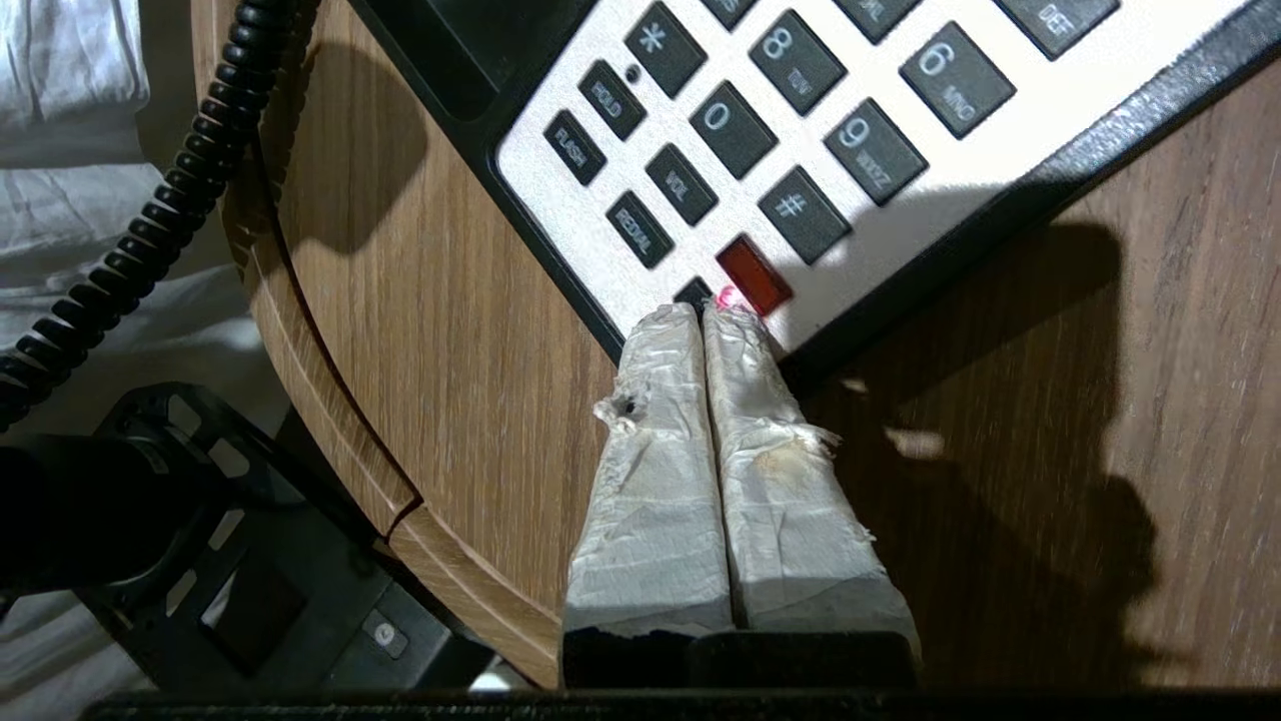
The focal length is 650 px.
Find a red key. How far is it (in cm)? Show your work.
Location: (753, 274)
Opposite edges: (730, 244), (779, 306)
Size in pixels = √((779 - 730)² + (306 - 244)²) = 79 px
Real size ≈ 1.5 cm
Depth = focal length × real size / size in pixels = 650 × 1.5 / 79 = 12.3 cm
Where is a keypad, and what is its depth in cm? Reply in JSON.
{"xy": [802, 129], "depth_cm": 11.1}
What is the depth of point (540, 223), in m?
0.14
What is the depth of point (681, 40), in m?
0.12
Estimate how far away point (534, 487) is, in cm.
19.2
